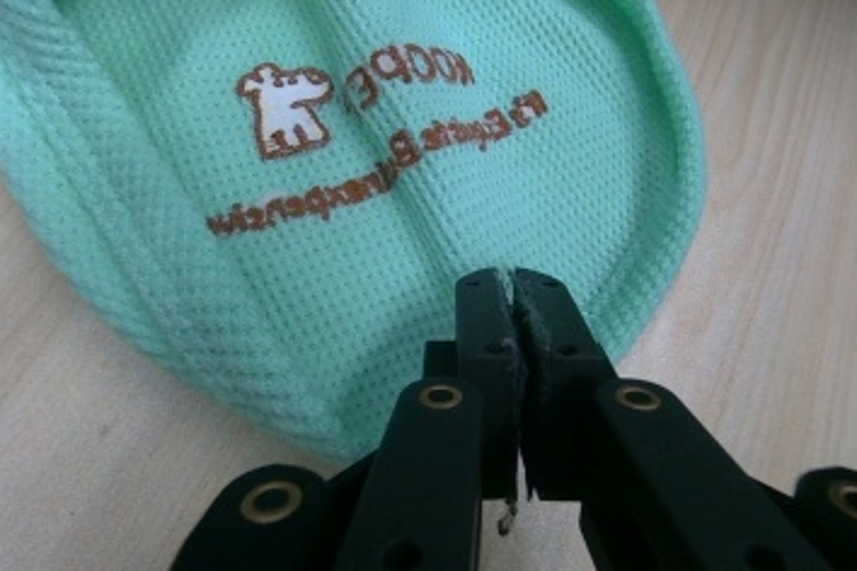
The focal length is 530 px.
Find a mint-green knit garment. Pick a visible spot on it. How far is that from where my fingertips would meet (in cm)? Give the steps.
Where the fingertips would meet: at (504, 315), depth ~ 11.4 cm
Mint-green knit garment: at (279, 153), depth ~ 10.1 cm
Forward = object depth - fingertip depth = 10.1 - 11.4 = -1.3 cm
Right of the fingertips ~ -4.4 cm
Down from the fingertips ~ -3.2 cm
Distance = sqrt(forward**2 + right**2 + down**2) = sqrt((-1.3)**2 + (-4.4)**2 + (-3.2)**2) = 5.6 cm
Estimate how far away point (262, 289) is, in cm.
9.2
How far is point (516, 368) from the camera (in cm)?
7.4
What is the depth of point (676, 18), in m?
0.16
